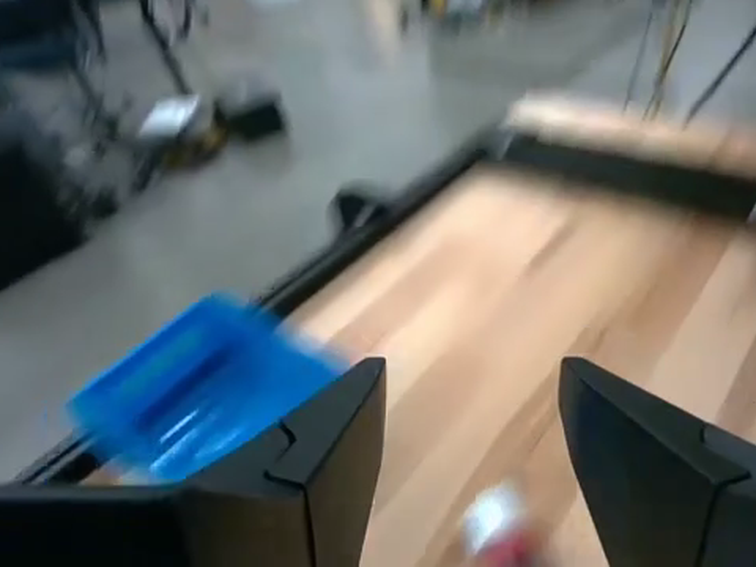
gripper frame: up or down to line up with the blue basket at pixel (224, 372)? down
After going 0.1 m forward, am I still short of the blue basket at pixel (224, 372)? yep
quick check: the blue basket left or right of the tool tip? left
